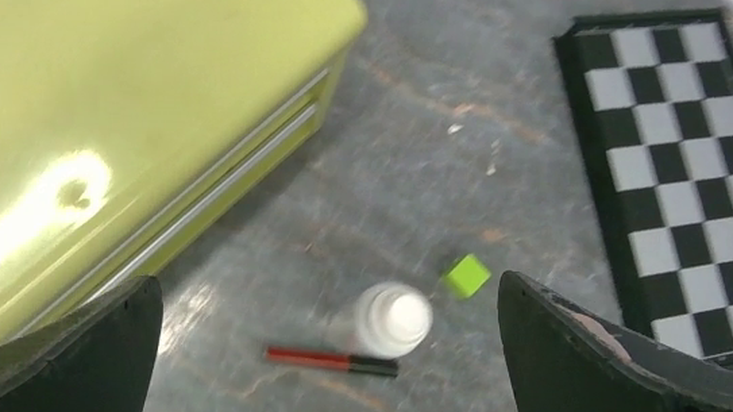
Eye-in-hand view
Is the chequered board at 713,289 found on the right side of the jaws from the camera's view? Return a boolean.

true

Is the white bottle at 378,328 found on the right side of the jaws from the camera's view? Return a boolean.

true

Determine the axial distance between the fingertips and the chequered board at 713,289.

roughly 17.0 cm

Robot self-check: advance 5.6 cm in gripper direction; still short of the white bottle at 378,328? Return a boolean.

true

